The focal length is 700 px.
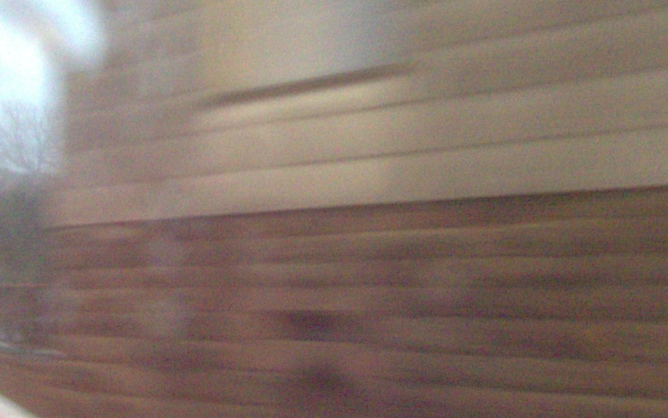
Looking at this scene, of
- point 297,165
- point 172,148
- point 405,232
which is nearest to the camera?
point 405,232

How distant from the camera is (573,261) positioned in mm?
3693

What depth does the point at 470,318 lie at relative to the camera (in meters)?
3.86

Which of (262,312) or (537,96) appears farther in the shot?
(262,312)

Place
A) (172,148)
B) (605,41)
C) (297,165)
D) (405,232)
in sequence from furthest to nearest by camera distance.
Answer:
1. (172,148)
2. (297,165)
3. (405,232)
4. (605,41)

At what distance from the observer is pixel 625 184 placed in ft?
12.1

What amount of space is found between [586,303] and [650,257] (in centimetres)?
34

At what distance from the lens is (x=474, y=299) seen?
3.85 metres

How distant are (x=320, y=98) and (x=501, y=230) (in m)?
1.28

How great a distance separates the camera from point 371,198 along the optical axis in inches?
162

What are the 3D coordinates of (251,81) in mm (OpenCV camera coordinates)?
(-550, -814, 4598)

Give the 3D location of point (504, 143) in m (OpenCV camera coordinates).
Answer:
(0.86, -0.33, 3.88)

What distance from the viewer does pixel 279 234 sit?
4.33m

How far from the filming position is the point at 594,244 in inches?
145

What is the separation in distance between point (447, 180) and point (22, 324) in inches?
174

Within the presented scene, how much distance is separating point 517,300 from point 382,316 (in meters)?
0.71

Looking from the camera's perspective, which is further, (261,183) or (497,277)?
(261,183)

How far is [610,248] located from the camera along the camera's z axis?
12.1ft

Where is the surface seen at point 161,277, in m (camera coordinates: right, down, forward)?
(-1.16, 0.45, 4.56)

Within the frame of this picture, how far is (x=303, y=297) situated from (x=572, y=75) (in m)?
1.83

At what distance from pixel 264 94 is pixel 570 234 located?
1.90 metres

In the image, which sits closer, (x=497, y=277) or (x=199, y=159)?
(x=497, y=277)

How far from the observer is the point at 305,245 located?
4214mm
